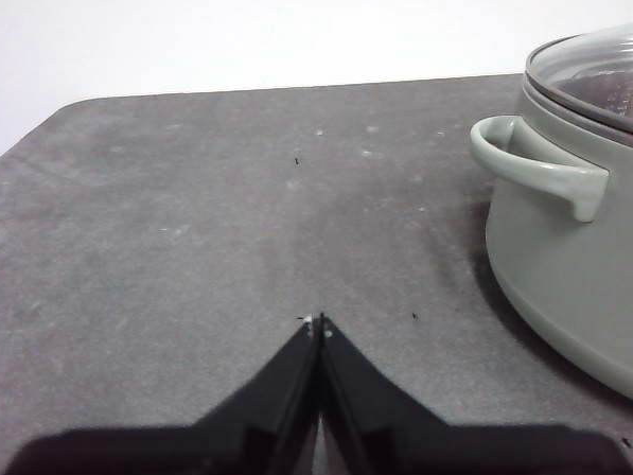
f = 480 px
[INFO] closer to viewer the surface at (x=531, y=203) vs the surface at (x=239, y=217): The surface at (x=531, y=203).
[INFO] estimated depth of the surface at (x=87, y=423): 9.9 inches.
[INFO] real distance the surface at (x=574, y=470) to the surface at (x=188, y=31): 29.8 inches.
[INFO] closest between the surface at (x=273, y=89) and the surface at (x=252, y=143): The surface at (x=252, y=143).
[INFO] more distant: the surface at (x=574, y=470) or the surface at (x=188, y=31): The surface at (x=188, y=31).
